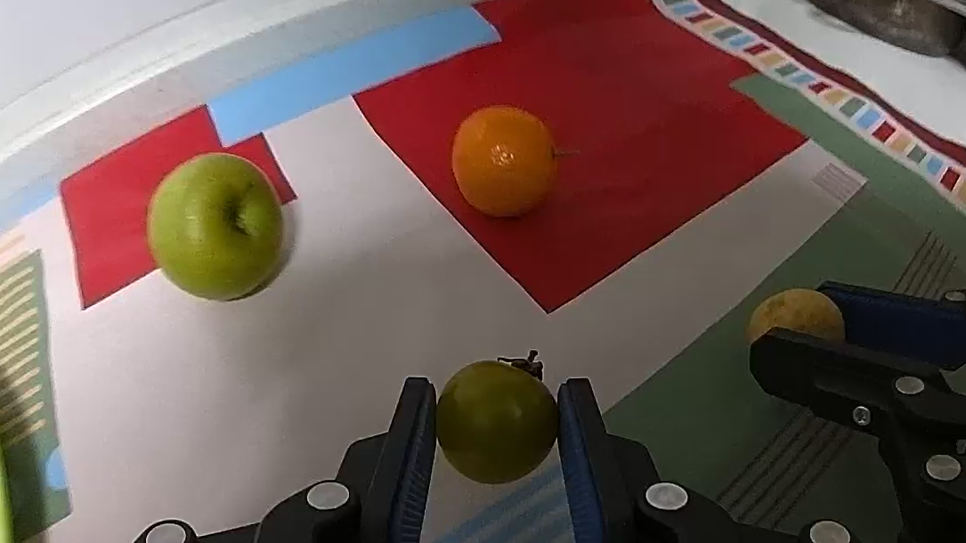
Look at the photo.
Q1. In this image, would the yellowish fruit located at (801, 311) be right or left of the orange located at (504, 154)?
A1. Right.

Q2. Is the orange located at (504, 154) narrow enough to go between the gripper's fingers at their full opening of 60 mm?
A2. Yep.

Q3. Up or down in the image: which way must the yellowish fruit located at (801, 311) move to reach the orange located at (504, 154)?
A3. Up.

